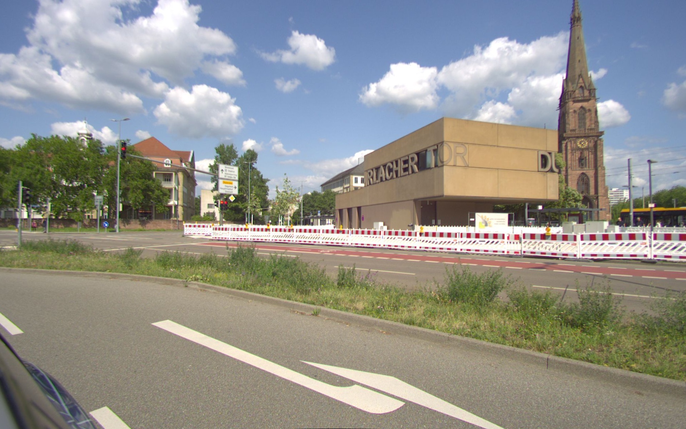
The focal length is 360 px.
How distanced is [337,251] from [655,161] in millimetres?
17721

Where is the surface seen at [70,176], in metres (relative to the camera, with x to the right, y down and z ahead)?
(-53.30, -7.16, 70.98)

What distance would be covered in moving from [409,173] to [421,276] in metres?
16.1

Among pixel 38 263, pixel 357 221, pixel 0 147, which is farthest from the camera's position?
pixel 0 147

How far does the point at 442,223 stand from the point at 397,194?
407 centimetres

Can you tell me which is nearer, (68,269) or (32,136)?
(68,269)

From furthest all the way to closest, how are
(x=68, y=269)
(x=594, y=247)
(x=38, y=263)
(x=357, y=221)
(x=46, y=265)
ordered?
(x=357, y=221) → (x=594, y=247) → (x=38, y=263) → (x=46, y=265) → (x=68, y=269)

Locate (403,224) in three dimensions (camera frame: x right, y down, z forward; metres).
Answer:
(4.83, 0.81, 26.21)

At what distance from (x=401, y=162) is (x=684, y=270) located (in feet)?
57.9

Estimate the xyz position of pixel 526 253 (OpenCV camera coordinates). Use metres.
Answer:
(9.26, 1.91, 17.50)

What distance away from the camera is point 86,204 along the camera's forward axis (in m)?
71.3

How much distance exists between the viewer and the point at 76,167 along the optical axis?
71.5 m

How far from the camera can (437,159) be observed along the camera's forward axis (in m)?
22.0

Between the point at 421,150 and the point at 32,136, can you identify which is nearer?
the point at 421,150

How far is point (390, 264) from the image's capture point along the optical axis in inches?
499

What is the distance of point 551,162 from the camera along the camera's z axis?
24.1m

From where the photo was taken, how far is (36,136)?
72.6m

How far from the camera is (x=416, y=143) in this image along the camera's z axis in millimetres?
24503

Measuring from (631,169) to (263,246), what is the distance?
106 feet

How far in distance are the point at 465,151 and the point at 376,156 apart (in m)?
10.2

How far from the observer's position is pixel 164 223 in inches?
3134

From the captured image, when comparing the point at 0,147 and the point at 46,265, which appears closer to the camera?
the point at 46,265

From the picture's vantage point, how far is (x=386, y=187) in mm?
28880
